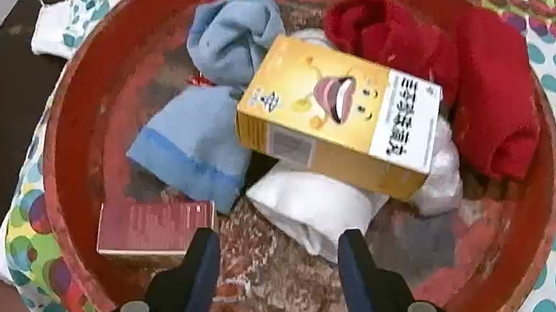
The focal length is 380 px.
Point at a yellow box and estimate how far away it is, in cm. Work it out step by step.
Position in the image: (354, 120)
Opposite edges: (249, 85), (433, 147)
Size in the image = sqrt((433 - 249)**2 + (147 - 85)**2) = 194 px
Physical size ~ 8.5 cm
Depth = focal length * physical size / size in the image = 380 * 8.5 / 194 = 16.6 cm
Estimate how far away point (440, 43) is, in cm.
21.9
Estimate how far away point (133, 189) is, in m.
0.226
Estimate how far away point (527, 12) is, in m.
0.309
